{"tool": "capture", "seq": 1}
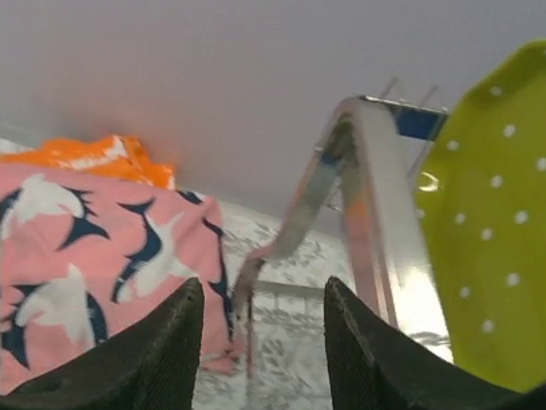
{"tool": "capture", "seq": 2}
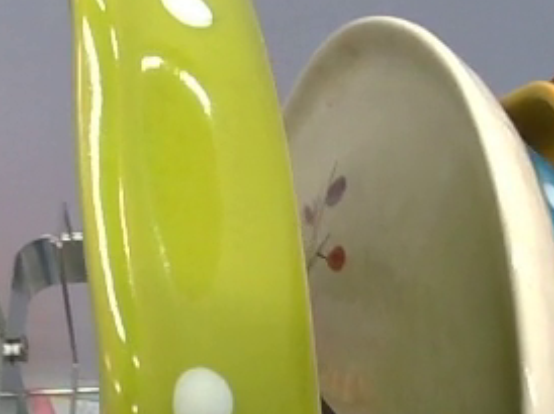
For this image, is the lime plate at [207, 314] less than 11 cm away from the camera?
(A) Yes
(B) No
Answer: (A) Yes
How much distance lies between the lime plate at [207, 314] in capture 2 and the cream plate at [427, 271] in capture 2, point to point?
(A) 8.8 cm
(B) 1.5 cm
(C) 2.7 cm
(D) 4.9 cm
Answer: (A) 8.8 cm
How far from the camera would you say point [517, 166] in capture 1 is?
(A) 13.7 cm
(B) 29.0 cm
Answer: (B) 29.0 cm
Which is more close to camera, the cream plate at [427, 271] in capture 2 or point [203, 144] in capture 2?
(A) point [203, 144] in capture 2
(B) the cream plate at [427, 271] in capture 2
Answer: (A) point [203, 144] in capture 2
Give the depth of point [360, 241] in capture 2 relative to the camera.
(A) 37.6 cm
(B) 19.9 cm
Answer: (B) 19.9 cm
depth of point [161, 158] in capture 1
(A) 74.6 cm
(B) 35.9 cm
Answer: (A) 74.6 cm
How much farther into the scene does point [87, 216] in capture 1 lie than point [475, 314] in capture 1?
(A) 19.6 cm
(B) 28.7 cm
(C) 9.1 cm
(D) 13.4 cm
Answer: (B) 28.7 cm
